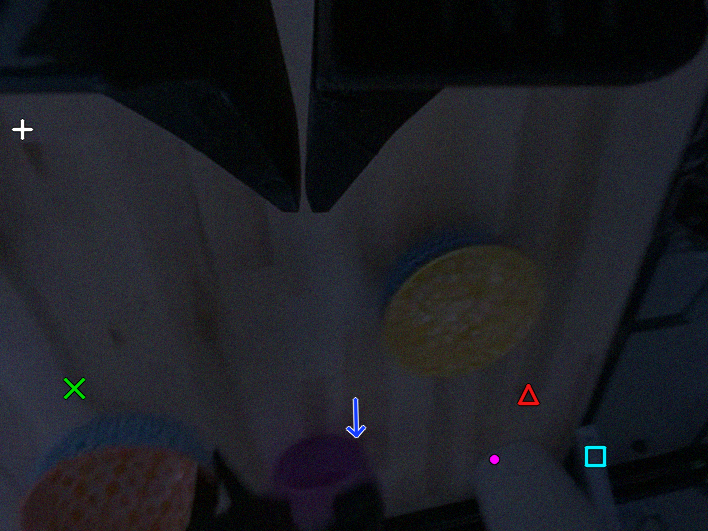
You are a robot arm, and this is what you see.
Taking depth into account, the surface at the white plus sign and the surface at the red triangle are 498 mm apart.
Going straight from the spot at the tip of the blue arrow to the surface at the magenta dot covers 179 mm.
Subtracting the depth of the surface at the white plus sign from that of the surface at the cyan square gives 309 mm.
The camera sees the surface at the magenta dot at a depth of 559 mm.
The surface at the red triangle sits 516 mm from the camera.
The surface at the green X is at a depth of 382 mm.
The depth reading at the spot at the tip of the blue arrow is 496 mm.
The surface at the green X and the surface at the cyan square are 560 mm apart.
